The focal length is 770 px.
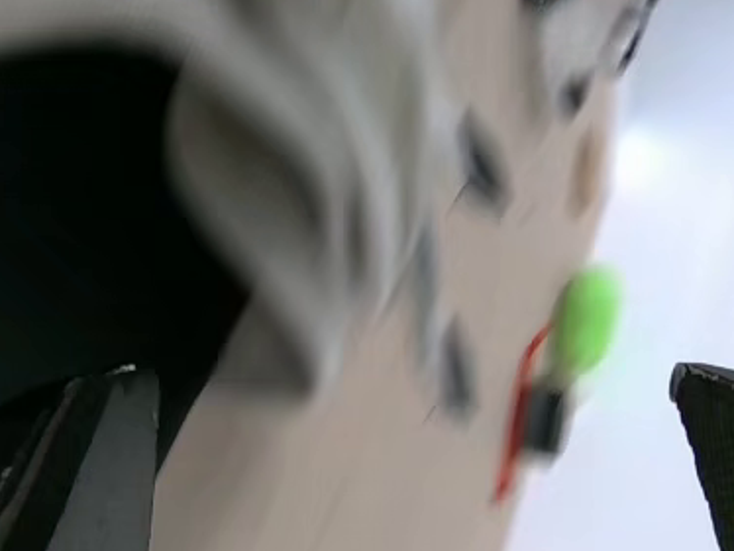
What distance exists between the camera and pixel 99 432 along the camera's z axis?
2.84 inches

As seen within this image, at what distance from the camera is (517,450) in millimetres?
586

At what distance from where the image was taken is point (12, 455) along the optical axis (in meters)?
0.065

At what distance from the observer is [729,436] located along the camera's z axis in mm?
91

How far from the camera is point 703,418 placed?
9.8 centimetres

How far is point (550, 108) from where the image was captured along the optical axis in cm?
49.8

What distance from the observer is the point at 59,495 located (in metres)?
0.063

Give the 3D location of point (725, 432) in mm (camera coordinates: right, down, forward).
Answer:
(43, 19, 92)

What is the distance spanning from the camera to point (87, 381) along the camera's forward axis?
79 millimetres

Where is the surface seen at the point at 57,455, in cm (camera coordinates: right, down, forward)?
(-2.8, 1.6, 6.6)

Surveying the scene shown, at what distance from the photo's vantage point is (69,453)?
0.067 m
